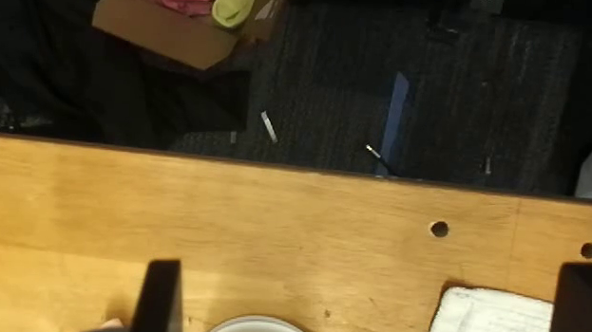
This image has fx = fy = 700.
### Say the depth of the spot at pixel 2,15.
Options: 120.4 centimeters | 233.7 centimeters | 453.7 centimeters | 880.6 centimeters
120.4 centimeters

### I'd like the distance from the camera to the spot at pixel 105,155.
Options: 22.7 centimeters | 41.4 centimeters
41.4 centimeters

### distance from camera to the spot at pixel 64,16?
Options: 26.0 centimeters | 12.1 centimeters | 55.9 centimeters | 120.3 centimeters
120.3 centimeters

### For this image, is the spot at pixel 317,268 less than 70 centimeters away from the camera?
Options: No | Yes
Yes

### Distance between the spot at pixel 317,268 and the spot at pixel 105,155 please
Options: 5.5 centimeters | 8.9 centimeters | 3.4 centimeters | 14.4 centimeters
14.4 centimeters

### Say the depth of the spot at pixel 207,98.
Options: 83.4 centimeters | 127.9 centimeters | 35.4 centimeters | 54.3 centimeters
127.9 centimeters

